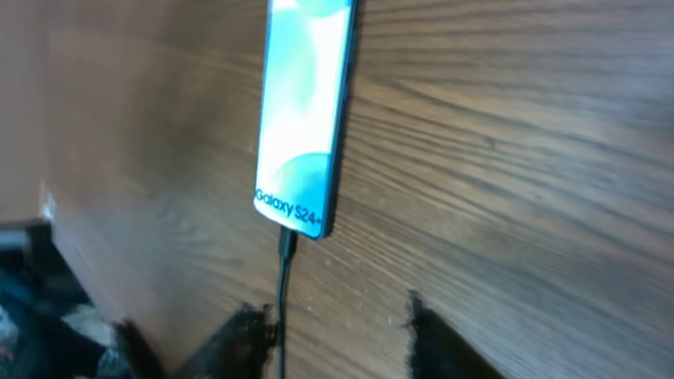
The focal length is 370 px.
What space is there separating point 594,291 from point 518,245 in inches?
1.29

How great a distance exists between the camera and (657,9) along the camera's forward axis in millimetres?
126

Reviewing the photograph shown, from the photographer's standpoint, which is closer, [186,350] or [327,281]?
[327,281]

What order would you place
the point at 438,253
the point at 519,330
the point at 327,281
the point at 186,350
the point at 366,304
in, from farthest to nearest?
the point at 186,350, the point at 327,281, the point at 366,304, the point at 438,253, the point at 519,330

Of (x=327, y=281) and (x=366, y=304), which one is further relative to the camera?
(x=327, y=281)

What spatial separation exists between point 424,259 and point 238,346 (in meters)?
0.142

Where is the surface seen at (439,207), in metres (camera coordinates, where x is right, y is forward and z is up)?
(0.052, 0.188, -0.009)

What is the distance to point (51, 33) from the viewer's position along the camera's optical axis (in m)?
0.662

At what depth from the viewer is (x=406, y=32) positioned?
0.632 feet

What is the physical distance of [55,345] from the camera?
4.689 feet

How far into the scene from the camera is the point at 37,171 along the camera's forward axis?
73.6 centimetres

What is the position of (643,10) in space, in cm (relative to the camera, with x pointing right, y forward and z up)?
(10.9, 12.9, 6.4)

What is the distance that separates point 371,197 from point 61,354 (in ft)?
5.726

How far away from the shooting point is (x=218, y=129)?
0.320 meters

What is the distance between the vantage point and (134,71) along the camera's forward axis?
1.408ft

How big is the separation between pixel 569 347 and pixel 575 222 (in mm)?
54

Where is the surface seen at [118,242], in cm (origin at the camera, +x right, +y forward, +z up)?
(-30.0, 51.6, -7.3)

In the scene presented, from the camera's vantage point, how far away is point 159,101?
1.289 feet

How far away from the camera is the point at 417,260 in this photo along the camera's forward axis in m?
0.199

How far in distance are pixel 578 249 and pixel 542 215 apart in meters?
0.018

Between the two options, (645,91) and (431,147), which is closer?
(645,91)

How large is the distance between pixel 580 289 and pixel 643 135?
0.064 meters

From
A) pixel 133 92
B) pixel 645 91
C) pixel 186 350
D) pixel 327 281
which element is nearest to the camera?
pixel 645 91
